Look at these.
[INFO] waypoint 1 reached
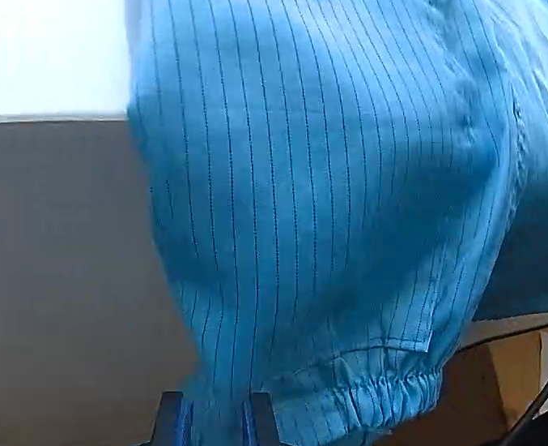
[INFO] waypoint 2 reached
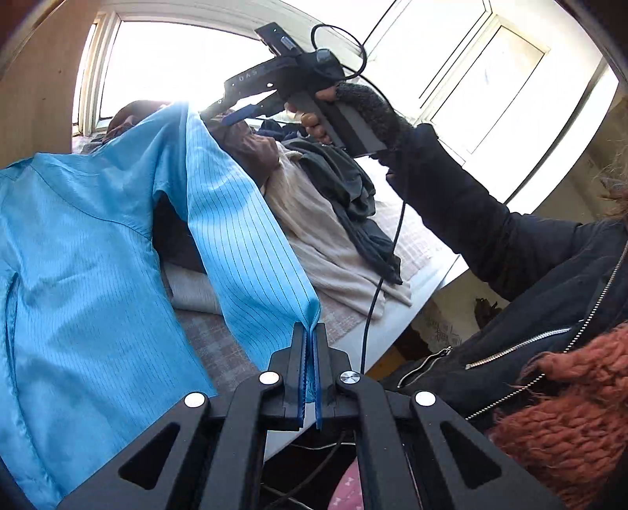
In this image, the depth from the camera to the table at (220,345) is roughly 278 millimeters.
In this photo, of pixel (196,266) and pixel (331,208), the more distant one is pixel (331,208).
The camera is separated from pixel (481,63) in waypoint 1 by 143 millimeters.
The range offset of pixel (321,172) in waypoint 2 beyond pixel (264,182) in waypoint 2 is 63 millimeters.
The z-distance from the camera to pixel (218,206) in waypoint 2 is 154 millimeters.
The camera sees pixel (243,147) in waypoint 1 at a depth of 100 millimeters.
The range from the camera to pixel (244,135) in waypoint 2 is 334 millimeters.
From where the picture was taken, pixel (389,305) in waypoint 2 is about 469 millimeters away.
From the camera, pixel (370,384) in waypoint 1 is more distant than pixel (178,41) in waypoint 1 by 27 millimeters.
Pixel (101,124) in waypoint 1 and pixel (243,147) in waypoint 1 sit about 30 millimeters from each other.
